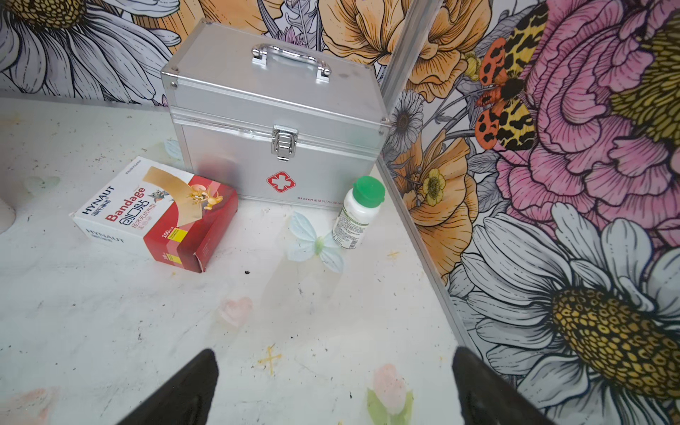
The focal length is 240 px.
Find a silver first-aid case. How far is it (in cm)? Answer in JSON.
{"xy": [277, 109], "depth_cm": 26.7}
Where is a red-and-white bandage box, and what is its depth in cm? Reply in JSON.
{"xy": [161, 213], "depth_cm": 27.6}
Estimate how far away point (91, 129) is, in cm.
36.8
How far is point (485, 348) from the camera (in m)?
0.38
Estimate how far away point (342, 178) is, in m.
0.35
